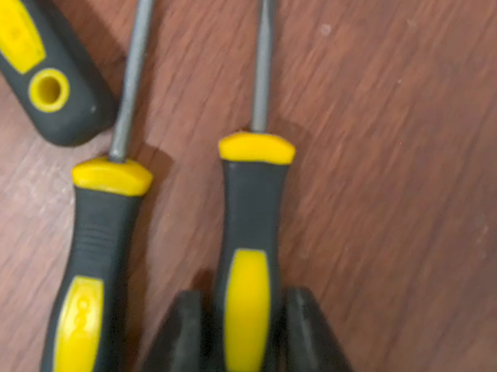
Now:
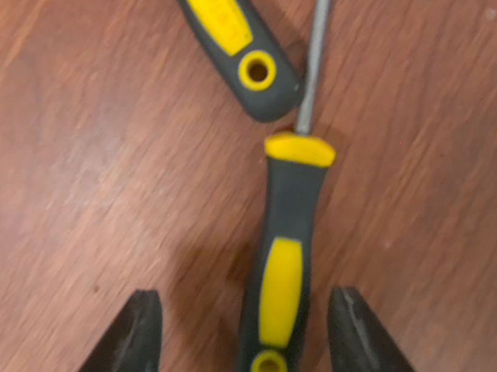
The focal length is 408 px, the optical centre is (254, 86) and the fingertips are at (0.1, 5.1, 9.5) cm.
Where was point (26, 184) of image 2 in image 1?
out of view
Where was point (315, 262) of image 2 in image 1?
[134, 298]
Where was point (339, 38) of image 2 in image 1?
[168, 53]
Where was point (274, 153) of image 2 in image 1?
[80, 181]
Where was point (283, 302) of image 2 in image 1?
[80, 349]
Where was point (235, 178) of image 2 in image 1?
[53, 206]
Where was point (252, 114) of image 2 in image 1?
[49, 139]
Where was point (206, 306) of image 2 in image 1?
[20, 351]
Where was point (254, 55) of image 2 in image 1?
[46, 73]
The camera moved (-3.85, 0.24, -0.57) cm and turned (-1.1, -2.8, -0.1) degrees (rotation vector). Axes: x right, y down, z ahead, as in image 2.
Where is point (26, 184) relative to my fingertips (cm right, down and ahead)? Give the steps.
In image 1: out of view, so can't triangulate
Estimated depth ≈ 10.8 cm
Right of the camera ≈ -6.0 cm
Down from the camera ≈ 2.4 cm
Offset = (right, down, depth) - fingertips = (-6.0, 2.4, 10.8) - (0.1, 5.1, 9.5) = (-6.1, -2.7, 1.3) cm
If I closed now, would that point be between the fingertips? no
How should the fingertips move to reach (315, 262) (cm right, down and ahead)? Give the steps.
In image 1: (134, 298)
Lens distortion: small
Corrected for the turn = (134, 298) rotated by (1.1, 2.8, 0.1) degrees = (156, 285)
Disparity in x = 156 - 315 = -159 px
Pixels from centre = 156 - 254 = -98 px
Depth = (focal length · move right - pixels from centre · move ahead) / disparity = (408 · (-3.85) - (-98) · (-0.57)) / (-159) = (-1570.8 - 55.86) / (-159) = -1626.66 / (-159) = 10.2 cm
Right of the camera ≈ 1.6 cm
Down from the camera ≈ 4.1 cm
Offset = (right, down, depth) - fingertips = (1.6, 4.1, 10.2) - (0.1, 5.1, 9.5) = (1.5, -1.0, 0.7) cm
If I closed now, would that point be between the fingertips? maybe
